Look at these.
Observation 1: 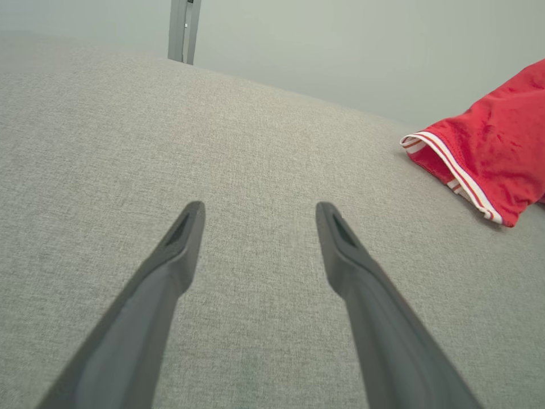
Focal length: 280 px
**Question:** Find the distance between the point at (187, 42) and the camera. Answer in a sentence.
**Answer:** From where the picture was taken, the point at (187, 42) is about 63cm away.

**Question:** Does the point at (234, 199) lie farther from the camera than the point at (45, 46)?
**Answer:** No

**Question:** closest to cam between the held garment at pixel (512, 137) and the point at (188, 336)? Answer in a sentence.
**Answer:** Of the point at (188, 336) and the held garment at pixel (512, 137), the one nearer the lens is the point at (188, 336).

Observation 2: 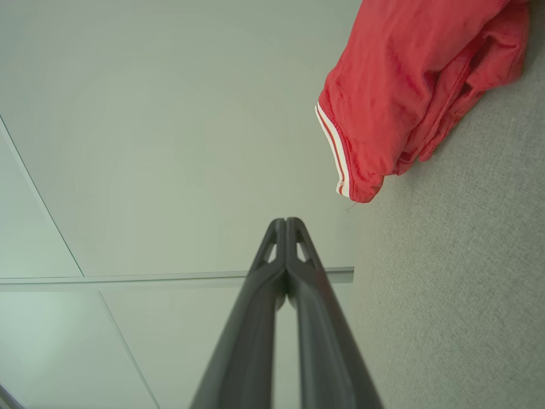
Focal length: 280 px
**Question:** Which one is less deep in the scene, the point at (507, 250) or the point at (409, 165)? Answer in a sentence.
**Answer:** From the camera's viewpoint, the closer of the point at (507, 250) and the point at (409, 165) is the point at (507, 250).

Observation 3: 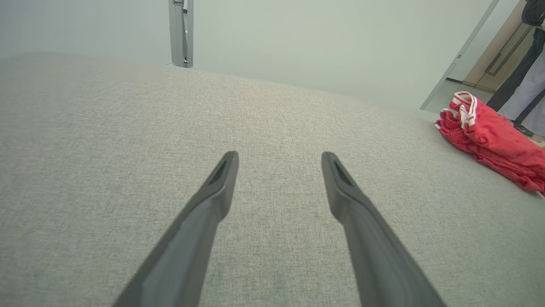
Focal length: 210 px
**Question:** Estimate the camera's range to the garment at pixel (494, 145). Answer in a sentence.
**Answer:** From the lens, the garment at pixel (494, 145) is about 33cm away.

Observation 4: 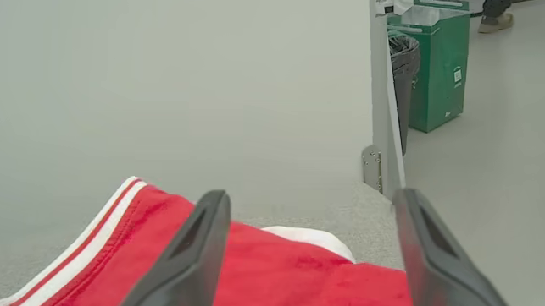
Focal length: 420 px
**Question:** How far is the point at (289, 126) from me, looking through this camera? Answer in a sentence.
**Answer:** Measured from the camera, the point at (289, 126) is 66cm away.

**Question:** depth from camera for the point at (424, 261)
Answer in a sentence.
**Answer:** The range from the camera to the point at (424, 261) is 8cm.

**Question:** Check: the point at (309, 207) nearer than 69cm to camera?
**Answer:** Yes

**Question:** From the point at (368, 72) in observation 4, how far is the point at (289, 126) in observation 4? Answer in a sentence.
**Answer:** A string stretched from the point at (368, 72) in observation 4 to the point at (289, 126) in observation 4 would measure 15cm.

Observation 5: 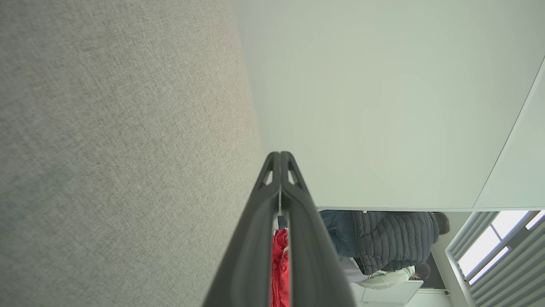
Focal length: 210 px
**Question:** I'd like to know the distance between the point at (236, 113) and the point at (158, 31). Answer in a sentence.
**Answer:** The estimated distance from the point at (158, 31) to the point at (236, 113) is 15cm.

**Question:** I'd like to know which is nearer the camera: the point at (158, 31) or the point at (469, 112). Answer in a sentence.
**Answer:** Between the point at (158, 31) and the point at (469, 112), the one that comes first in depth is the point at (158, 31).

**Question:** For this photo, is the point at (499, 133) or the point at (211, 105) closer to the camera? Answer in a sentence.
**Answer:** Between the point at (211, 105) and the point at (499, 133), the nearer to the camera turns out to be the point at (211, 105).

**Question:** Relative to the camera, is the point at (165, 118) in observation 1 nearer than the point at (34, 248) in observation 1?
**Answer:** No

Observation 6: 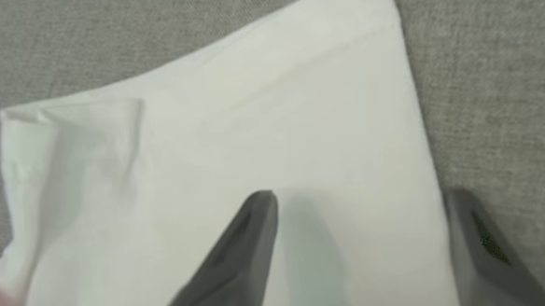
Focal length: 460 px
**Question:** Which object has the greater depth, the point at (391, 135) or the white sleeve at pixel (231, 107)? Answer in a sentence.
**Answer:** Looking at the point at (391, 135) and the white sleeve at pixel (231, 107), the one further back is the white sleeve at pixel (231, 107).

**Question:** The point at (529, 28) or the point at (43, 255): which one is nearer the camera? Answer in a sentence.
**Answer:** Of the point at (529, 28) and the point at (43, 255), nearest the camera position is the point at (529, 28).

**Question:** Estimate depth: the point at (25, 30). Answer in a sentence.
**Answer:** The range from the camera to the point at (25, 30) is 19cm.

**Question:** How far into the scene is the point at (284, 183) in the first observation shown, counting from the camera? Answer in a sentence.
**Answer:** Seen from the camera, the point at (284, 183) in the first observation shown lies at a depth of 25cm.

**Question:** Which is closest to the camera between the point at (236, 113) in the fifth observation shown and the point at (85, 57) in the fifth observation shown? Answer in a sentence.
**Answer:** Comparing the point at (236, 113) in the fifth observation shown and the point at (85, 57) in the fifth observation shown, the smaller distance from the camera belongs to the point at (85, 57) in the fifth observation shown.

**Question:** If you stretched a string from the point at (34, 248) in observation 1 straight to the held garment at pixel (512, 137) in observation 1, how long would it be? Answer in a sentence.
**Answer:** The distance of the point at (34, 248) in observation 1 from the held garment at pixel (512, 137) in observation 1 is about 44cm.

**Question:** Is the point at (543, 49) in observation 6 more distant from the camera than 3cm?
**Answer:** Yes

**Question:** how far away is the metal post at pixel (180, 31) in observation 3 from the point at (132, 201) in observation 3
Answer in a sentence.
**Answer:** Measured point to point, the point at (132, 201) in observation 3 and the metal post at pixel (180, 31) in observation 3 are 58cm apart.

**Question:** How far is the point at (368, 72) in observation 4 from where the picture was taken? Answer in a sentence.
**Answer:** The distance from the camera to the point at (368, 72) in observation 4 comes out to 63cm.

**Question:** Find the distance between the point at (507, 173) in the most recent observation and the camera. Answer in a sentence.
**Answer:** The point at (507, 173) in the most recent observation is at a depth of 8cm.

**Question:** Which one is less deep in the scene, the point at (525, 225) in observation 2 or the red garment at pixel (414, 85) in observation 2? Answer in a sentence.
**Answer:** Of the point at (525, 225) in observation 2 and the red garment at pixel (414, 85) in observation 2, the camera is closer to the point at (525, 225) in observation 2.

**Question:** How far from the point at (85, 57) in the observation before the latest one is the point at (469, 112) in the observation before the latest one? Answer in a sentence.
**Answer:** A straight line from the point at (469, 112) in the observation before the latest one to the point at (85, 57) in the observation before the latest one would be 76cm long.

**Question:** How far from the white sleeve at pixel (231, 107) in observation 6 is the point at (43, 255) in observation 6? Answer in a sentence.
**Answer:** The estimated distance from the white sleeve at pixel (231, 107) in observation 6 to the point at (43, 255) in observation 6 is 8cm.

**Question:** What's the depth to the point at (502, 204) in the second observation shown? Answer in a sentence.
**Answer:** Judging by eye, the point at (502, 204) in the second observation shown is 14cm from the camera.

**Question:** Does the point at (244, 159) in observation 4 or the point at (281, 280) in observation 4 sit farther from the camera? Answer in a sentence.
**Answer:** Of the point at (244, 159) in observation 4 and the point at (281, 280) in observation 4, the one sitting further away is the point at (244, 159) in observation 4.

